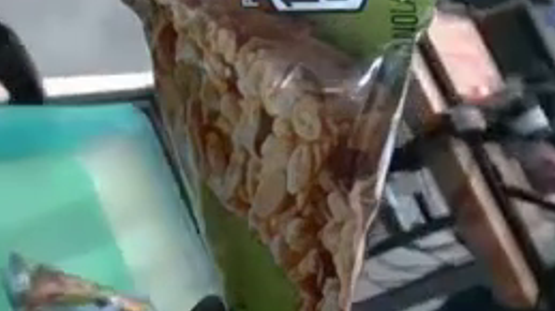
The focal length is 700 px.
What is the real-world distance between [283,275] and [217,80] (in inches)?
0.89

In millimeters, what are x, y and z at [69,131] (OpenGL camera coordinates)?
(-150, 17, -493)

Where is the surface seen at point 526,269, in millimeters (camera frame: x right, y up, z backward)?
(510, -236, -1463)

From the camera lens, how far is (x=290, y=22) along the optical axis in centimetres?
7.5

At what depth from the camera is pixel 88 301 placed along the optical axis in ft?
1.447

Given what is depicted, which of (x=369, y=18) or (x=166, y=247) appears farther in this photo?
(x=166, y=247)

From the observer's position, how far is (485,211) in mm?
1434

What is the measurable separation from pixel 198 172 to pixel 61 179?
17.85 inches

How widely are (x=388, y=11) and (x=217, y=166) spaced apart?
0.025 meters

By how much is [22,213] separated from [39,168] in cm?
4.3

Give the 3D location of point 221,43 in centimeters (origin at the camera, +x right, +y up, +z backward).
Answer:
(-0.6, 1.2, -7.5)

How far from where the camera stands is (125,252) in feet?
1.725

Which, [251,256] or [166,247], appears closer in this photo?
[251,256]

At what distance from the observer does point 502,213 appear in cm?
150.0

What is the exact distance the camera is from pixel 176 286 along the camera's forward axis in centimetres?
54.1

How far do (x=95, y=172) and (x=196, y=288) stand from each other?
123 millimetres

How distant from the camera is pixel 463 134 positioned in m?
1.475

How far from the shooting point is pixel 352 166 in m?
0.075

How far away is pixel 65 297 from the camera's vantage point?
429 mm
